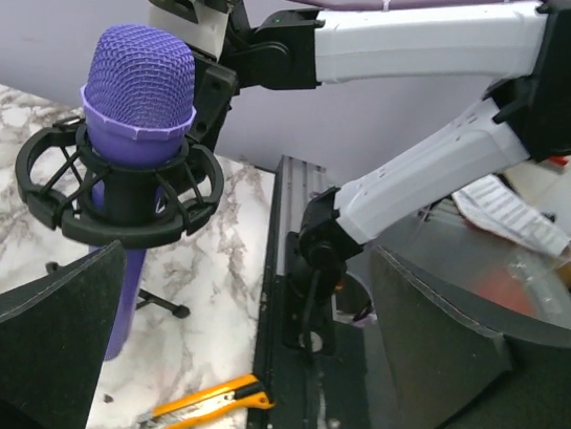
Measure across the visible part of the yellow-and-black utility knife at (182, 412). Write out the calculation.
Actual size: about 13.4 cm
Edge pixels: (134, 426), (264, 389)
Size in the image = sqrt((264 - 134)^2 + (426 - 389)^2) = 135 px
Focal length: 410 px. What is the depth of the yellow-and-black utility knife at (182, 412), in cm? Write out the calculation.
Depth = focal length * actual size / size in the image = 410 * 13.4 / 135 = 40.7 cm
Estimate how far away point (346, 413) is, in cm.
46.3
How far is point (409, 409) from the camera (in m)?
0.109
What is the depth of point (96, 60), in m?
0.165
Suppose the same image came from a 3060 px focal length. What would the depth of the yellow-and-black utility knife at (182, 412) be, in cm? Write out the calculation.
Depth = focal length * actual size / size in the image = 3060 * 13.4 / 135 = 303.7 cm
